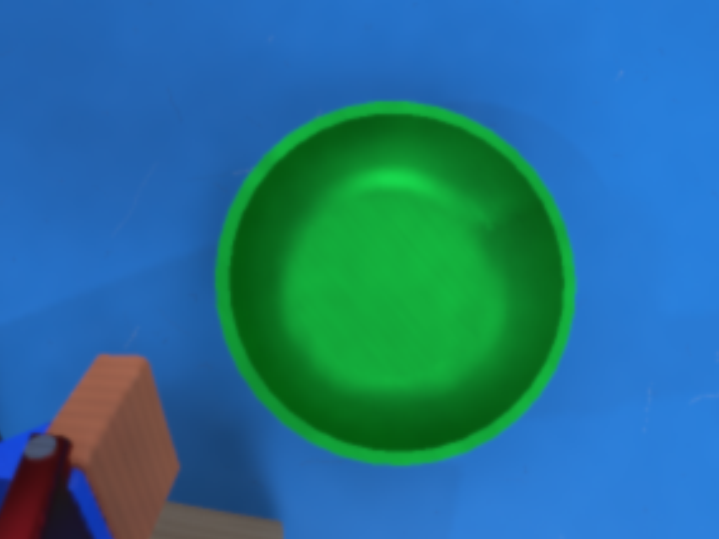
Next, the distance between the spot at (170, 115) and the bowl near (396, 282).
0.071m.
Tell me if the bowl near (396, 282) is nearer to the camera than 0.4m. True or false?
True.
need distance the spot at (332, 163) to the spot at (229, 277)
0.037m.
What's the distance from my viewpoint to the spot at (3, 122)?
0.166m.
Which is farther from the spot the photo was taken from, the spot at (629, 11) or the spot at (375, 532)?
The spot at (629, 11).
